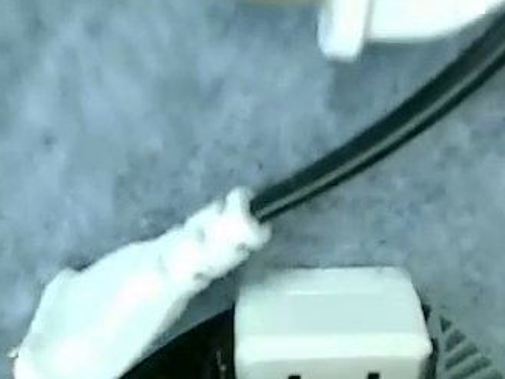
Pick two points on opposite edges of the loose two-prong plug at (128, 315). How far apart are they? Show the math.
True size ~ 1.7 cm
Endpoints: (85, 268), (153, 342)
Size in the image = sqrt((153 - 85)**2 + (342 - 268)**2) = 100 px
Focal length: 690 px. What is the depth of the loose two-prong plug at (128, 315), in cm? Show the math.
Depth = focal length * true size / size in the image = 690 * 1.7 / 100 = 11.7 cm
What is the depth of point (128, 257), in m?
0.112
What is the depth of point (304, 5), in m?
0.097
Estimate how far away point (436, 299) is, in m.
0.126
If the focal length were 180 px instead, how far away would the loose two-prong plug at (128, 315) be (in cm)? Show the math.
Depth = focal length * true size / size in the image = 180 * 1.7 / 100 = 3.1 cm
